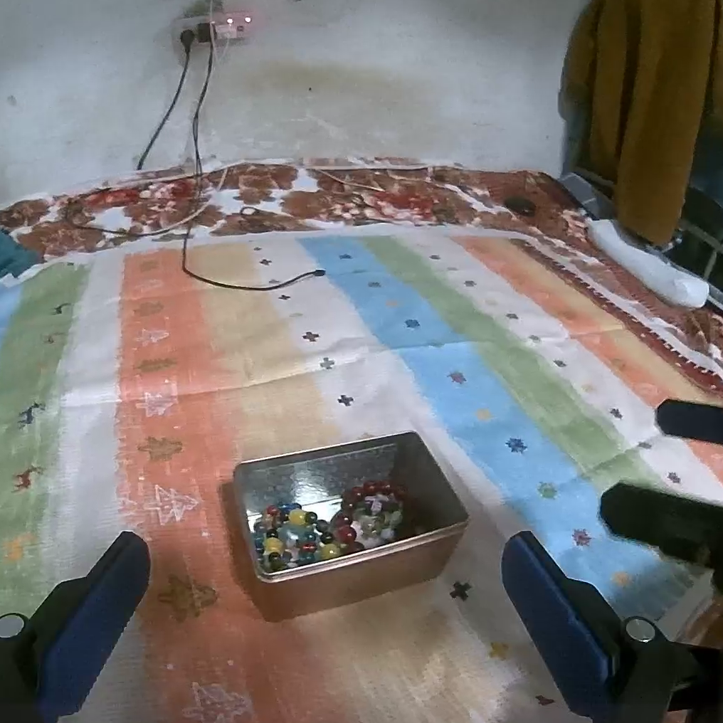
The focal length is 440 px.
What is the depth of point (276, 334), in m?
0.525
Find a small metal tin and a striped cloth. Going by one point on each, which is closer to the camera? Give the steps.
Small metal tin: pixel (432, 551), depth: about 27.1 cm
Striped cloth: pixel (188, 388), depth: about 44.1 cm
Comparison: 27.1 < 44.1
Closer to the camera: small metal tin
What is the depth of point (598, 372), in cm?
53.8
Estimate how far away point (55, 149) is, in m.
0.768
